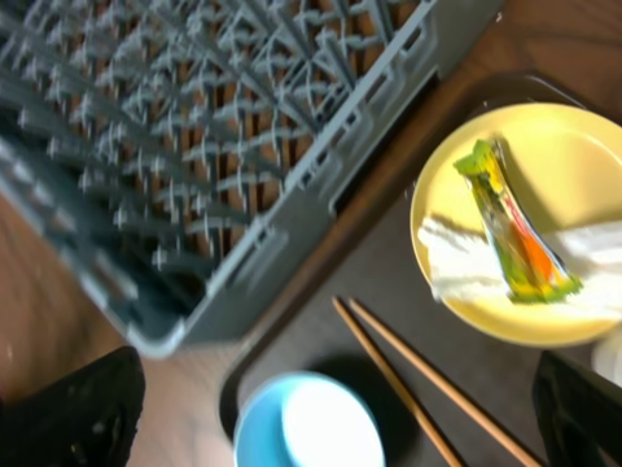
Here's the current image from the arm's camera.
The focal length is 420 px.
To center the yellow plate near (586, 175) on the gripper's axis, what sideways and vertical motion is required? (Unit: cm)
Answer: right 19.6, down 2.5
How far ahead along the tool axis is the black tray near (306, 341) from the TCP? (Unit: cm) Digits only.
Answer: 23.0
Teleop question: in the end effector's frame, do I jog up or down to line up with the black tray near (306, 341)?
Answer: down
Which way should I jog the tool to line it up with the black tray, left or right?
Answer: left
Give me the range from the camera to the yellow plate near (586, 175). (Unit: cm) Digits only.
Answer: 32.6
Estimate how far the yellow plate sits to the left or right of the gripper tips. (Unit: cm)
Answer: right 19.6
